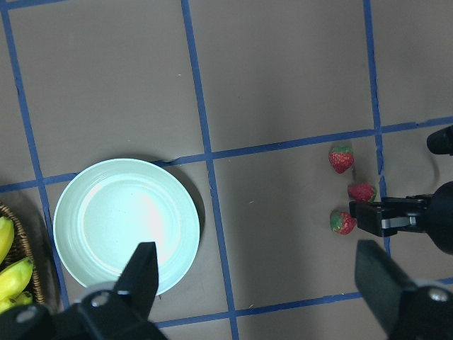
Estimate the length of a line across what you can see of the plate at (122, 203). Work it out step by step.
Real size ~ 18.7 cm
Opposite edges: (54, 216), (199, 232)
Size in the image = sqrt((199 - 54)**2 + (232 - 216)**2) = 146 px
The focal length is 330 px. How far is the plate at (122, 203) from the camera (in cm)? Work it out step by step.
Depth = focal length * real size / size in the image = 330 * 18.7 / 146 = 42.3 cm
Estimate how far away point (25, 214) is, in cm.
45.0
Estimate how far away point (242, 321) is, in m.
0.479
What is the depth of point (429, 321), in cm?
8.8
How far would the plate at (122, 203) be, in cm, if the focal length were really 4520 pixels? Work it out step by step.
Depth = focal length * real size / size in the image = 4520 * 18.7 / 146 = 578.9 cm
